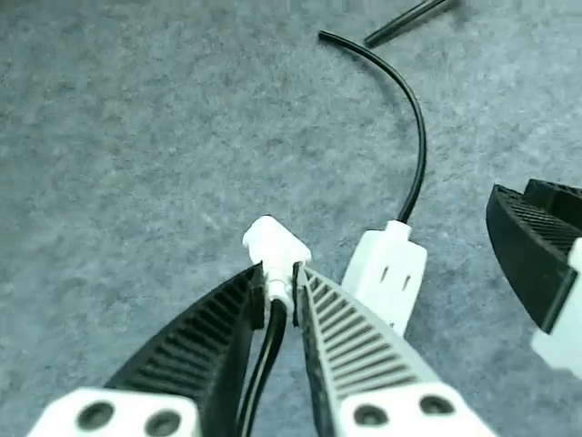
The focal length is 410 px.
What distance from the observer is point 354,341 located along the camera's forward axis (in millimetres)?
95

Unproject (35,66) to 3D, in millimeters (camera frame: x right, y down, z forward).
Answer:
(-135, -81, 217)

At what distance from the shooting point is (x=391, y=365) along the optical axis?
8.7 centimetres

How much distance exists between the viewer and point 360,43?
0.711 ft

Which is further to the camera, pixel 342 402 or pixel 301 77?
pixel 301 77

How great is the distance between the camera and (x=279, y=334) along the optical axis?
12.1 centimetres

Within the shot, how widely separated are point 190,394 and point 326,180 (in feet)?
0.472

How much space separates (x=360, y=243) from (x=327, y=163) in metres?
0.044

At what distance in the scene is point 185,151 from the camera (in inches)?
8.31

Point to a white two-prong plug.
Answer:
(275, 247)

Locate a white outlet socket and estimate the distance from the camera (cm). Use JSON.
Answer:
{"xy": [386, 273], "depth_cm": 18.1}

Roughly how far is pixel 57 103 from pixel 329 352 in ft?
0.656

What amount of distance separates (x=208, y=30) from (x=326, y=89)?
0.070 meters

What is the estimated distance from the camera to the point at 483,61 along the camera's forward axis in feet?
0.703

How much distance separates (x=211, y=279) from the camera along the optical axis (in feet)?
0.666

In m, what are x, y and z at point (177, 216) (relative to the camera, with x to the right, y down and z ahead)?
(-0.057, -0.001, 0.207)

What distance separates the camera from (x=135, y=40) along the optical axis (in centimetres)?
21.8

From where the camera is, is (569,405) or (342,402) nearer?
(342,402)
